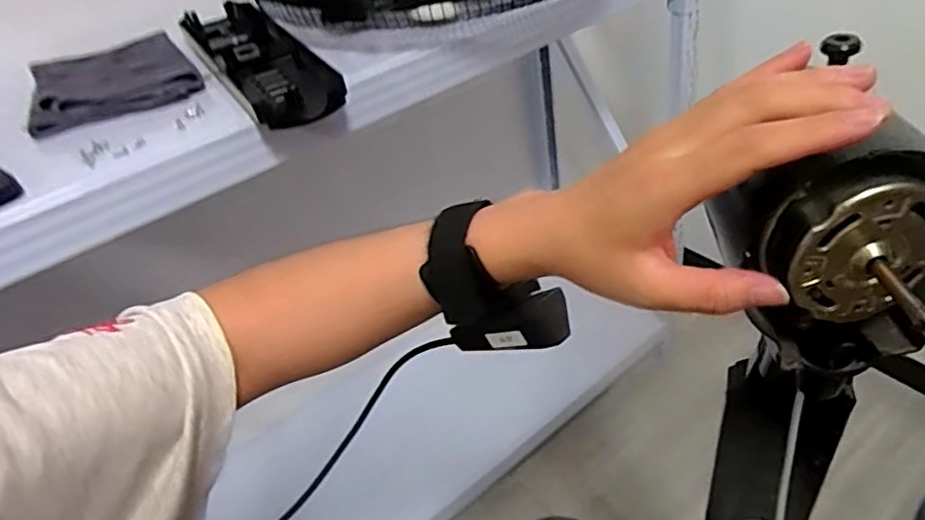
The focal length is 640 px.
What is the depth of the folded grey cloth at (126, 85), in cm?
68.1
